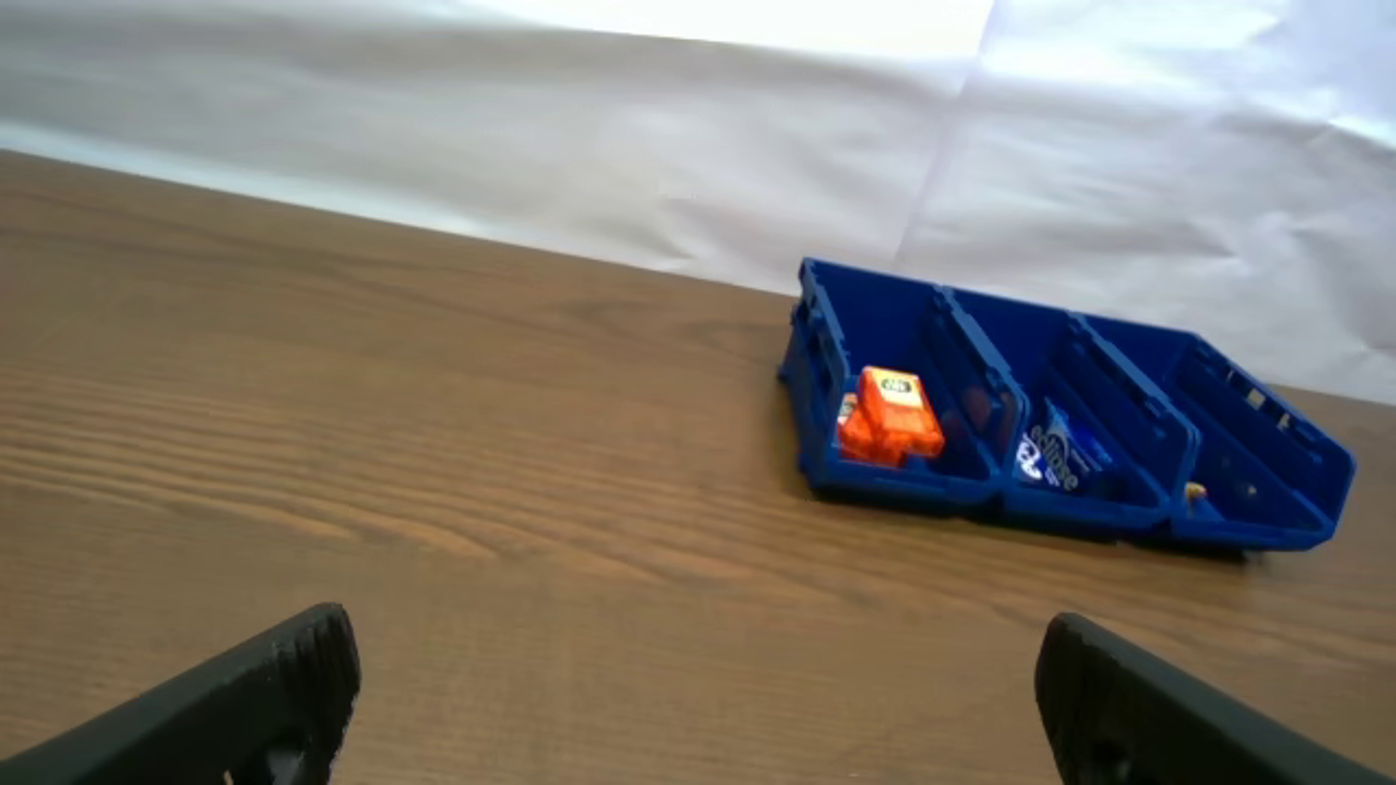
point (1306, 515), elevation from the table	46 mm
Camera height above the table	242 mm
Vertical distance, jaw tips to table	162 mm
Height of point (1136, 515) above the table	30 mm
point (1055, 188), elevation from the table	137 mm
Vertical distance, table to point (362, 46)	135 mm
